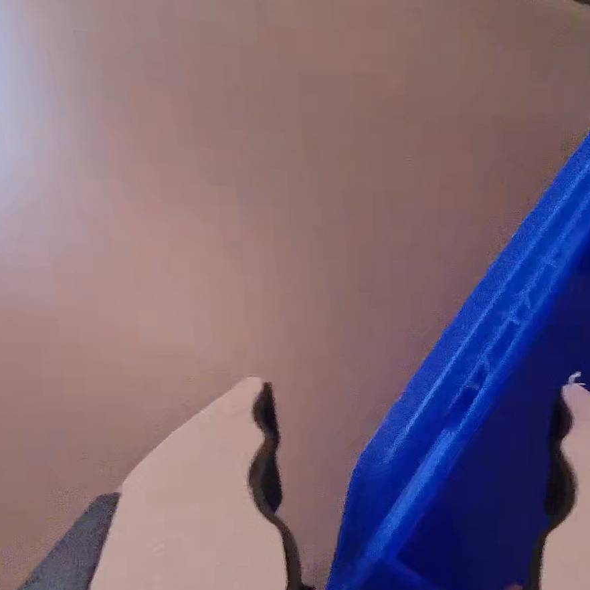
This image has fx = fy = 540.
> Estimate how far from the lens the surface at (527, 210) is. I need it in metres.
Roughly 0.259m
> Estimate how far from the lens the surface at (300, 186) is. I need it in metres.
Roughly 0.266m
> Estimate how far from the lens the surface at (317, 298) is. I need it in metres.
Roughly 0.230m
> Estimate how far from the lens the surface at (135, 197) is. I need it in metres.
Roughly 0.262m
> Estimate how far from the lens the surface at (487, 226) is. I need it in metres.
Roughly 0.253m
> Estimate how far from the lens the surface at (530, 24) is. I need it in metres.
Roughly 0.347m
